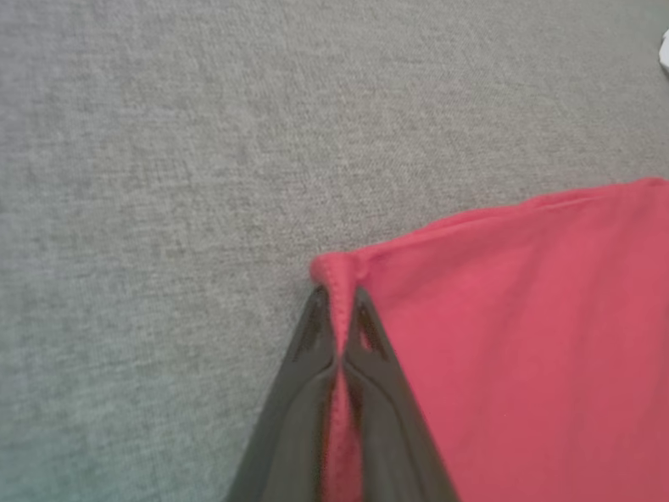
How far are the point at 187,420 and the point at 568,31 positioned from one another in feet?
0.82

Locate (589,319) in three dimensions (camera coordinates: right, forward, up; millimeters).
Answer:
(79, 126, -21)

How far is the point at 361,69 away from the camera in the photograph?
0.452 ft

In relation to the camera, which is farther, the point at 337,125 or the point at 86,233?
the point at 337,125

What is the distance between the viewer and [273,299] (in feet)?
0.31

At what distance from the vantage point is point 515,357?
0.363 feet

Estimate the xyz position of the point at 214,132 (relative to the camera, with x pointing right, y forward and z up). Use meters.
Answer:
(-0.030, 0.107, 0.030)

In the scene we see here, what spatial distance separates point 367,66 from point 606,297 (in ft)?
0.36

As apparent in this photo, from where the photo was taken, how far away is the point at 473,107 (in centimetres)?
15.2

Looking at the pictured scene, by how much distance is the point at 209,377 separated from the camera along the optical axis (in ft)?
0.27

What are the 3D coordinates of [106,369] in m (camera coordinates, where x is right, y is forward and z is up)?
(-0.043, 0.077, -0.022)

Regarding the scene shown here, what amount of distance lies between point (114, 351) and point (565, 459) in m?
0.11

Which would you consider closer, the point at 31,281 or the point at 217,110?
the point at 31,281

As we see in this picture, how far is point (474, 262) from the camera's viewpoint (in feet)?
0.40

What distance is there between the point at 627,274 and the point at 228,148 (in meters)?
0.14

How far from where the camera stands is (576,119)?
0.18m

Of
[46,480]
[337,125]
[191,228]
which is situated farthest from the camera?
[337,125]

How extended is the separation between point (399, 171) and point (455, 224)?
0.02m

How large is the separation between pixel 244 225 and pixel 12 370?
53mm

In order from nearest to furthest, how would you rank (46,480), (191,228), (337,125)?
(46,480) → (191,228) → (337,125)

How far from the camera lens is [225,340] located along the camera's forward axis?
0.287 ft

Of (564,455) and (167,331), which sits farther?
(564,455)

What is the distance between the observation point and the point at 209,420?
0.08 meters
